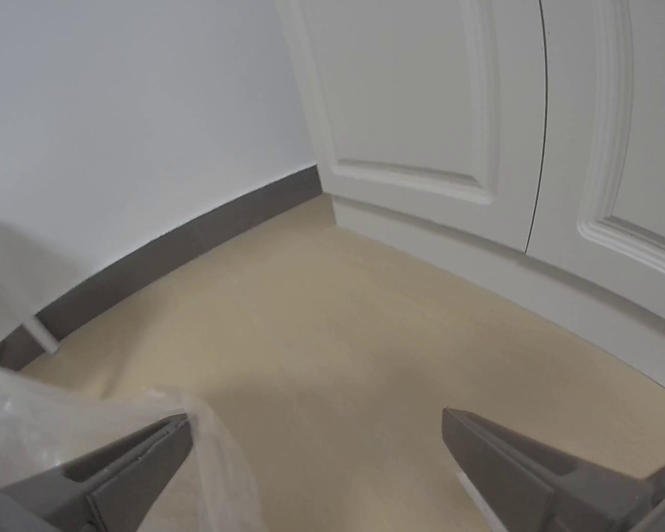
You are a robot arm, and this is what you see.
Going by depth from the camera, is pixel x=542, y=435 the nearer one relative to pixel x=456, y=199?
yes

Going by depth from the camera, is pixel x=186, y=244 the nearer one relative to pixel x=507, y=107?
no

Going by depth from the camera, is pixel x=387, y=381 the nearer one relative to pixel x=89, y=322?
yes

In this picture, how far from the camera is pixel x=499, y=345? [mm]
Looking through the camera, pixel x=499, y=345 is about 282mm away.

